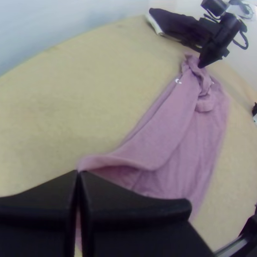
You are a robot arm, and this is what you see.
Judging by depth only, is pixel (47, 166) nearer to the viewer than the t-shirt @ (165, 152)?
yes

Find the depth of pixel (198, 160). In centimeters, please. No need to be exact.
Close to 31 centimeters.

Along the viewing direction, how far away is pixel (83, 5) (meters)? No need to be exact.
Depth: 0.45 meters.

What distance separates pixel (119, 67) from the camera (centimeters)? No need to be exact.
Estimated at 40 centimeters.

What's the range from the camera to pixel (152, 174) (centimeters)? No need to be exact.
Its depth is about 26 centimeters.

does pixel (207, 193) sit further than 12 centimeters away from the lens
yes

